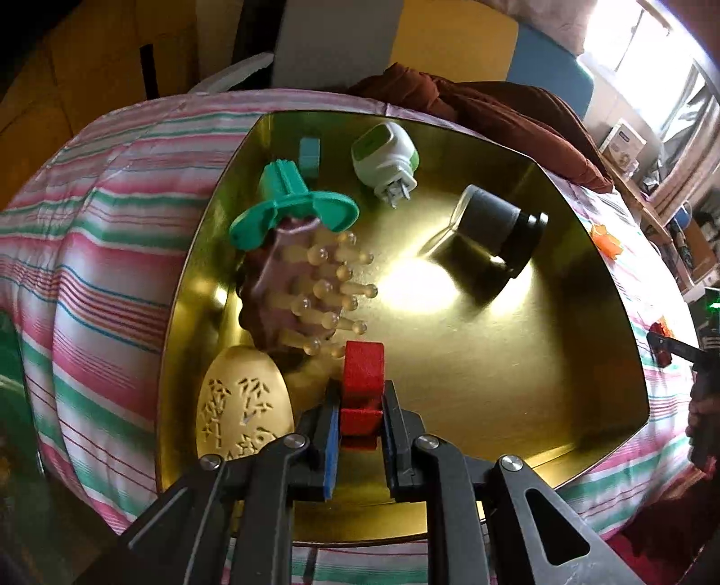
### What distance is there between pixel 559,345 and the grey-black cylinder seen at 494,230?
107 mm

### What distance is there between the red block seen at 362,387 and the teal handle seen at 289,204?
103 mm

### What distance is there between the gold tray seen at 517,359 and pixel 360,428?
126 mm

### What distance is there between pixel 424,222 and pixel 488,128?
309 mm

